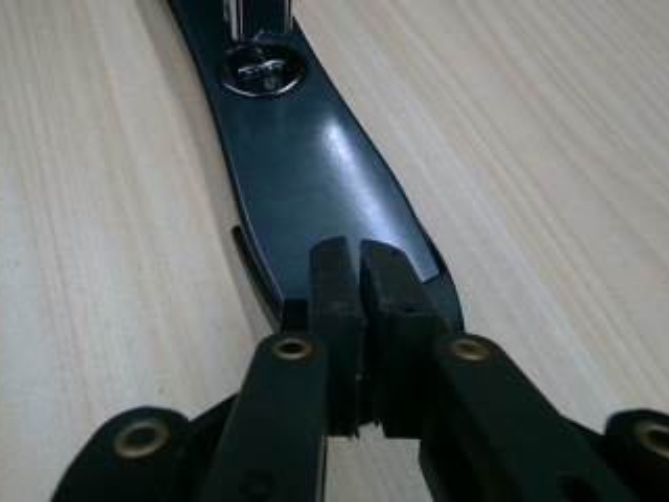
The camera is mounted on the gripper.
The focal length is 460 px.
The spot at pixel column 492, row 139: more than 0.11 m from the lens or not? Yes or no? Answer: yes
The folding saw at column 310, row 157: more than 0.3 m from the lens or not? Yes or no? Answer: no
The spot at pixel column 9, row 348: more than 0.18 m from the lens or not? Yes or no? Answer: no
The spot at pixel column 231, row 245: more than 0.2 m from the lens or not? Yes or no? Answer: no
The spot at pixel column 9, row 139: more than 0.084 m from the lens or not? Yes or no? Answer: yes
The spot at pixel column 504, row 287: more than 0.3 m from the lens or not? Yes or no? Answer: no
